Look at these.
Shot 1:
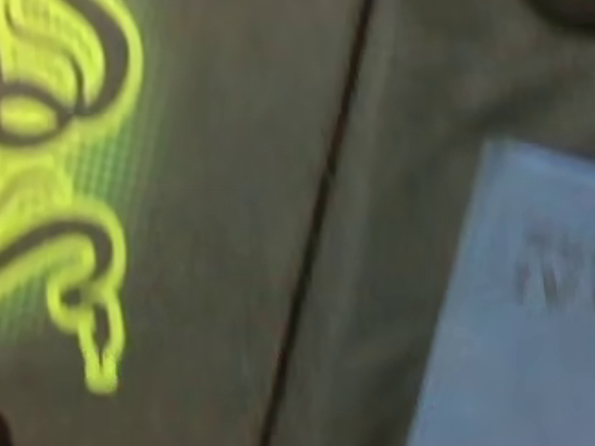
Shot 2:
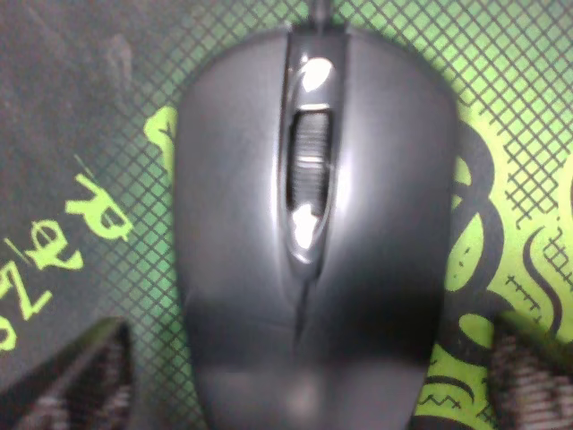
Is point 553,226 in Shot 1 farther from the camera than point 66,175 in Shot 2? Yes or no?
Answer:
yes
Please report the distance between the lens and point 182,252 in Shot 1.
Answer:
31.8 centimeters
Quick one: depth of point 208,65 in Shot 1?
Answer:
31.1 centimeters
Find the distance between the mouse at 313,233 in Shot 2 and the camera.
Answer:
9.6 centimeters
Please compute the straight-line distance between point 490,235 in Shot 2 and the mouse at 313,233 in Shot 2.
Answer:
7.3 centimeters
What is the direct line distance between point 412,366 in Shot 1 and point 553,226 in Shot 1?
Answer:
5.5 centimeters
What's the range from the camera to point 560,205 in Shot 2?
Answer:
14.8 centimeters
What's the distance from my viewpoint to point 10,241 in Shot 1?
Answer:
33.2 centimeters
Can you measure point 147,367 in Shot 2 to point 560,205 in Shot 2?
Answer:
12.2 centimeters
